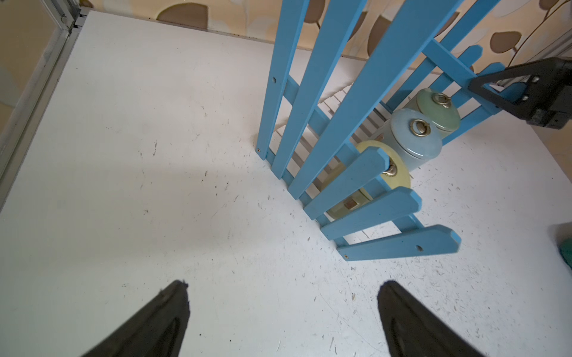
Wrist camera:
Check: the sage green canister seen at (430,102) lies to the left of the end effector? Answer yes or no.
no
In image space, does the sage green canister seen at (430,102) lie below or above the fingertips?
above
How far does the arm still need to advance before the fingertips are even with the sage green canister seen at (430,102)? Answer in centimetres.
25.5
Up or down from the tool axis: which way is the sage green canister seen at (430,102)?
up
